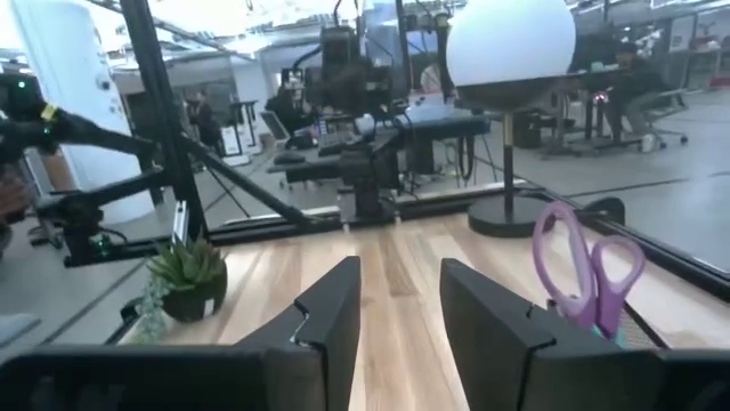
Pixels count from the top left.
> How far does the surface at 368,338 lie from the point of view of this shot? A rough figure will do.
Around 43 centimetres.
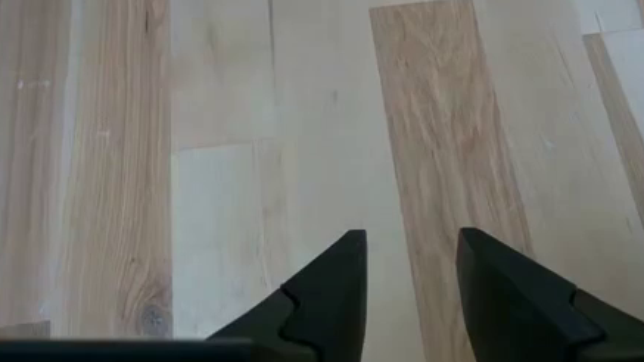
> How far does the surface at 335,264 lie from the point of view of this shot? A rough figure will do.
Around 9 centimetres.
